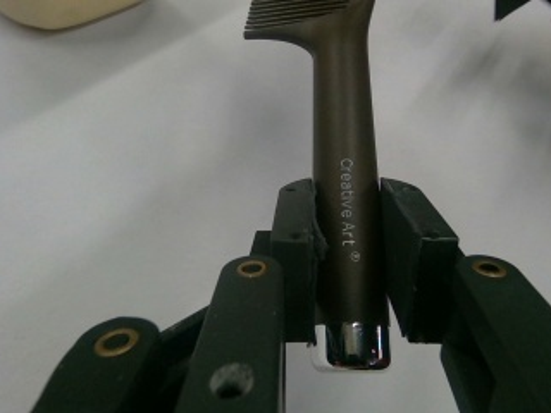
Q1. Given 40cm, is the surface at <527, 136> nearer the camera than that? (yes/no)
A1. Yes

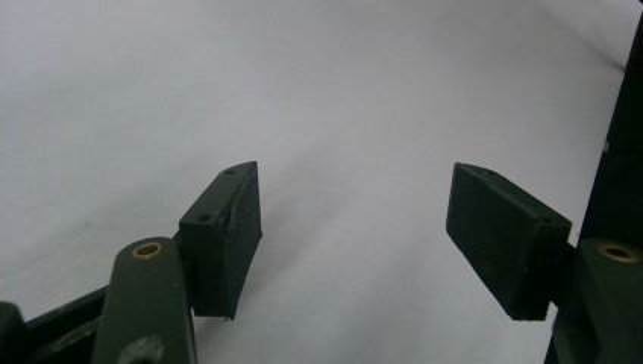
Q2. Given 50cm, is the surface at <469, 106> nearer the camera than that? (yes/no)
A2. Yes

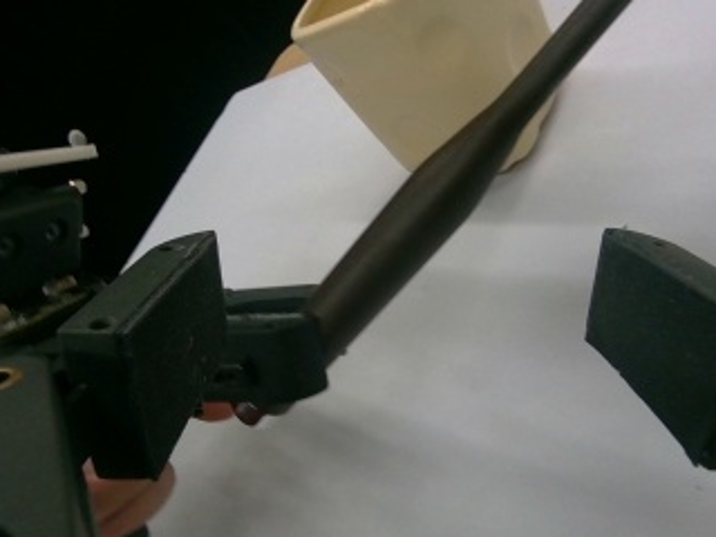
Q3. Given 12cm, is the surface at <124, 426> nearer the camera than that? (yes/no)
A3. Yes

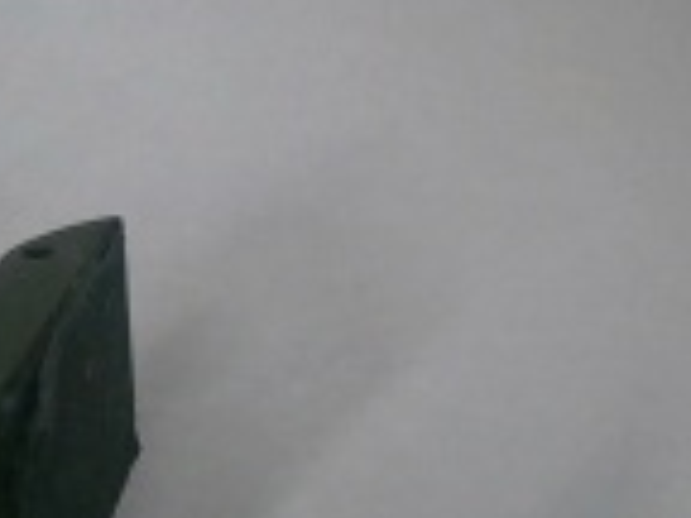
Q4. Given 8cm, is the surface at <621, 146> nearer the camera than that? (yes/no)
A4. No

